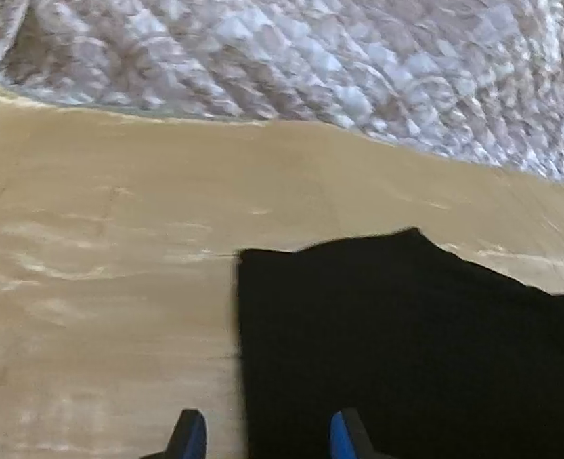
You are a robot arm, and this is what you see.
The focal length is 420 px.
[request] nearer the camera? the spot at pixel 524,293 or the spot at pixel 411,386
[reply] spot at pixel 411,386
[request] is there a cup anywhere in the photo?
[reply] no, there isn't
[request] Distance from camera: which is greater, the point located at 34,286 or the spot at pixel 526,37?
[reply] spot at pixel 526,37
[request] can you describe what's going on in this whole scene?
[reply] a piece of plain black fabric lies on a shiny beige surface, running off the bottom and right of the view. a silvery grey textured cloth stretches across the top. two gripper tips poke in from the bottom edge.
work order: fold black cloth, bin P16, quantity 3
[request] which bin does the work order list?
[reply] P16
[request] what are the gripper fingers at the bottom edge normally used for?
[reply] grabbing and holding things
